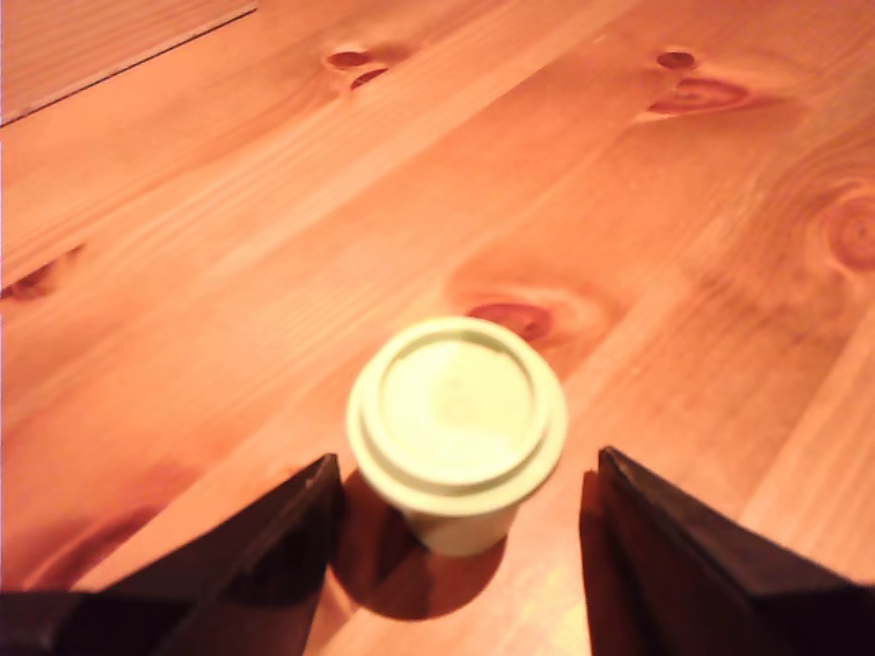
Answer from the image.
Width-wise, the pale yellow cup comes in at 1.3 in.
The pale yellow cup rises 1.7 in from the work surface.
